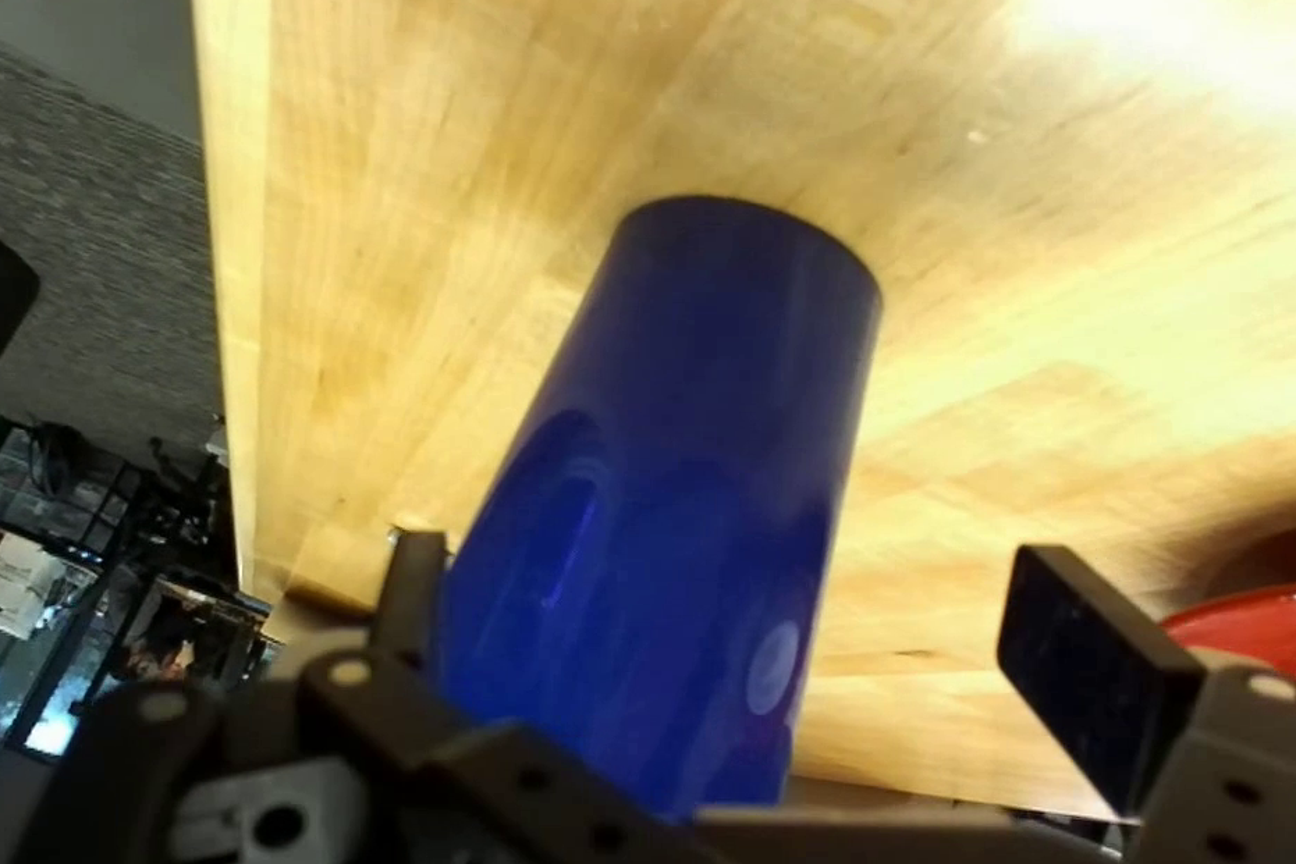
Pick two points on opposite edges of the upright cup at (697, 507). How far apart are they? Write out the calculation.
Real size ≈ 6.5 cm
Opposite edges: (502, 469), (831, 534)
Size in pixels = √((831 − 502)² + (534 − 469)²) = 335 px
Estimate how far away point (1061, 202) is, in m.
0.18
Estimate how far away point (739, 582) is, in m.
0.18
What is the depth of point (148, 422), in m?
5.09
